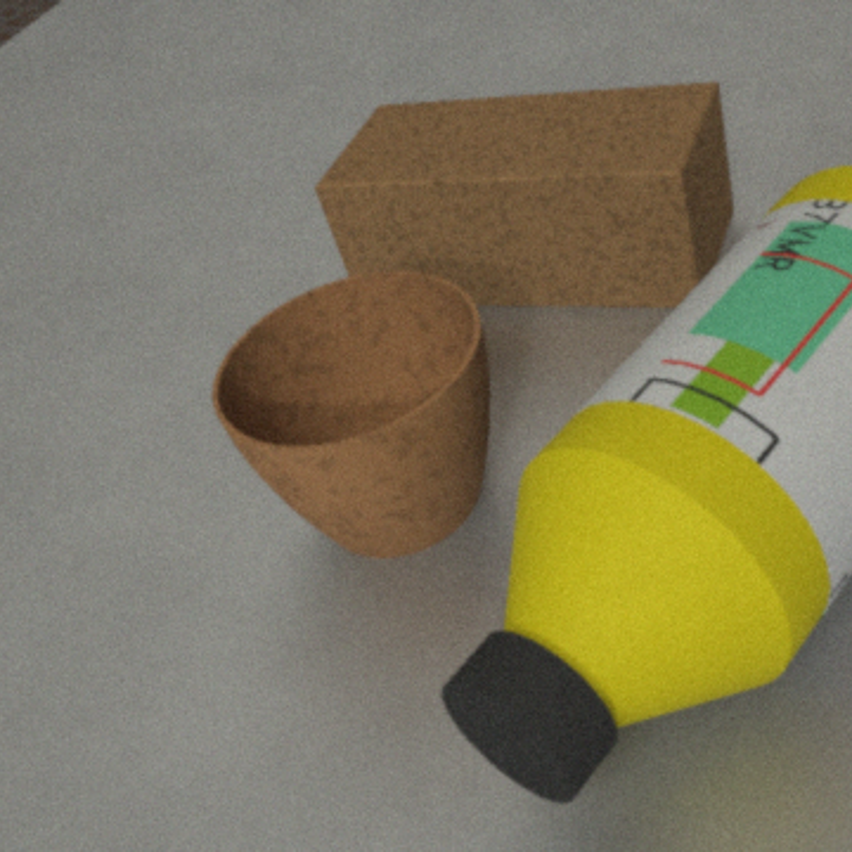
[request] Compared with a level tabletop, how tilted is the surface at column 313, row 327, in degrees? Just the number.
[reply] 83
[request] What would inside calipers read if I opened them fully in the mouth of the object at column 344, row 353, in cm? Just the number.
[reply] 6.4
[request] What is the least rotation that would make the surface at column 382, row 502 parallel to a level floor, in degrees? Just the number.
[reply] 77
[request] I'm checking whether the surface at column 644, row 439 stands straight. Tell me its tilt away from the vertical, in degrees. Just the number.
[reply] 88
